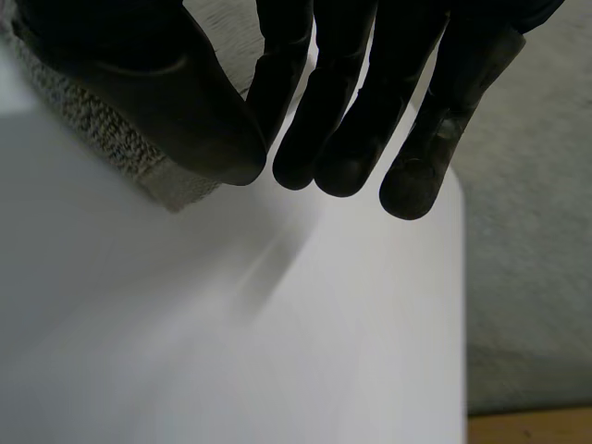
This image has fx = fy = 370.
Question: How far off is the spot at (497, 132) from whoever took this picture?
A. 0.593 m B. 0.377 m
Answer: A

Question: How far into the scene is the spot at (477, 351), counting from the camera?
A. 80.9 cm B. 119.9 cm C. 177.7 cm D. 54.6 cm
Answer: A

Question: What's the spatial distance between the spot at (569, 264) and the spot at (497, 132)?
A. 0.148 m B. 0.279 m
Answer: B

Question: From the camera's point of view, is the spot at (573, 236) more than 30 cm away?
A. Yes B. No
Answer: A

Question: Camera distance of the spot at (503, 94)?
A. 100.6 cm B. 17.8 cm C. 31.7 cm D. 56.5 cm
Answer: D

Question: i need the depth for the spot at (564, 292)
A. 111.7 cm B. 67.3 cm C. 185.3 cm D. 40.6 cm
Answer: B

